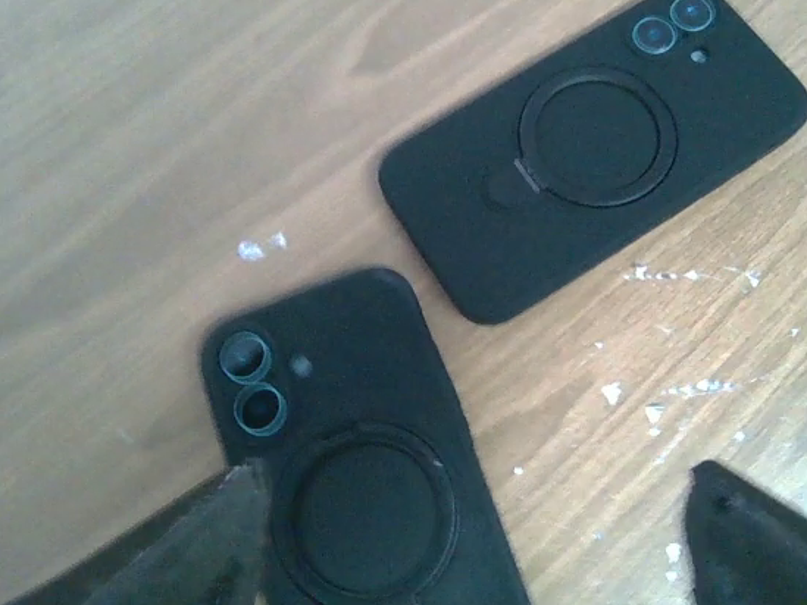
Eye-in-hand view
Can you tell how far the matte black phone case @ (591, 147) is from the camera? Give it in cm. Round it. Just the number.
20
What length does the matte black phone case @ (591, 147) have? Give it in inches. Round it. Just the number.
6
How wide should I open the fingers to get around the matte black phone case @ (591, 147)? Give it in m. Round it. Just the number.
0.08
